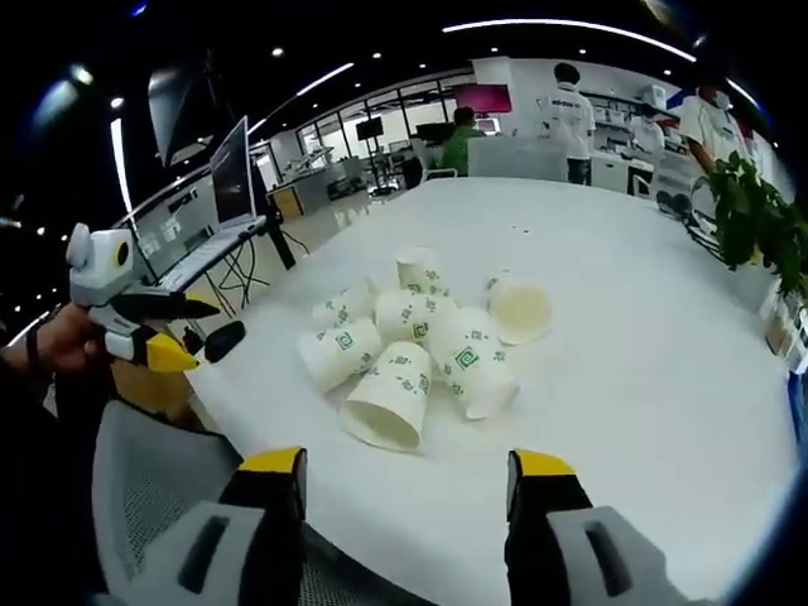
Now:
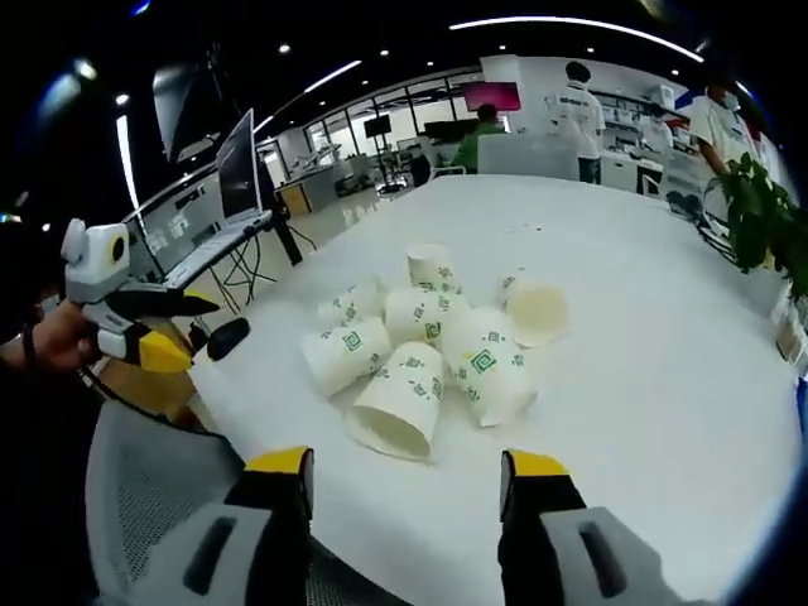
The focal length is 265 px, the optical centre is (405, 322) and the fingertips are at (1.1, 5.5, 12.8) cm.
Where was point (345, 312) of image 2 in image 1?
[337, 314]
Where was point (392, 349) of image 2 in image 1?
[382, 347]
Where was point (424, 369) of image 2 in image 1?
[412, 366]
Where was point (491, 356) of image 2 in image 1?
[474, 353]
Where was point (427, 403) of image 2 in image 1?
[414, 397]
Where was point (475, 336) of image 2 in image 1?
[459, 335]
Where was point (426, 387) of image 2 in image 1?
[413, 382]
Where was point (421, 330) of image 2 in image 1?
[409, 330]
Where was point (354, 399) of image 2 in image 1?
[347, 395]
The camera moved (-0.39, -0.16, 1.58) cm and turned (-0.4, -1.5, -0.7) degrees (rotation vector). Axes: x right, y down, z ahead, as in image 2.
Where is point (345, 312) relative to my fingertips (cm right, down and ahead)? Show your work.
Match in image 1: (337, 314)
Lens distortion: small
With the camera's turn undone = (337, 314) rotated by (0.4, 1.5, 0.7) degrees = (344, 311)
Shift in x = 344 - 345 = -1 px, too small to triangulate
Depth: about 30.8 cm
Right of the camera = (x - centre x) * depth / focal length = (345 - 405) * 30.8 / 265 = -7.0 cm
Down from the camera = (y - centre y) * depth / focal length = (312 - 322) * 30.8 / 265 = -1.2 cm
Offset = (right, down, depth) - fingertips = (-7.0, -1.2, 30.8) - (1.1, 5.5, 12.8) = (-8.1, -6.7, 18.0) cm
Would closing now pinch that exact spot? no
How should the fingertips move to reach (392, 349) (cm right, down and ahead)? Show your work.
Match in image 1: (382, 347)
Lens distortion: small
With the camera's turn undone = (382, 347) rotated by (0.4, 1.5, 0.7) degrees = (389, 345)
Shift in y = 345 - 349 = -4 px, too small to triangulate
Depth: about 27.2 cm
Right of the camera = (x - centre x) * depth / focal length = (392 - 405) * 27.2 / 265 = -1.3 cm
Down from the camera = (y - centre y) * depth / focal length = (349 - 322) * 27.2 / 265 = 2.8 cm
Offset = (right, down, depth) - fingertips = (-1.3, 2.8, 27.2) - (1.1, 5.5, 12.8) = (-2.4, -2.7, 14.4) cm
Would closing now pinch that exact spot? no
